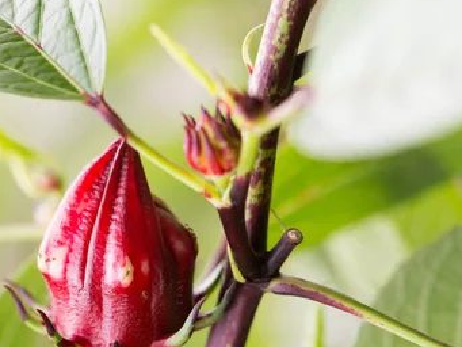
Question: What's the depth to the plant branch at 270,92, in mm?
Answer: 260 millimeters

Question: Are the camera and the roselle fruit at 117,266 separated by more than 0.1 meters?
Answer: Yes

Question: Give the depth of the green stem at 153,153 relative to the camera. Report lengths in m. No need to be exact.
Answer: 0.26 meters

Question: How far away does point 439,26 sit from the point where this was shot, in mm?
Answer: 202 millimeters

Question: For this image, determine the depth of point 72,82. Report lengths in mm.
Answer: 283 millimeters

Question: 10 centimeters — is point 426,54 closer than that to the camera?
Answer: No

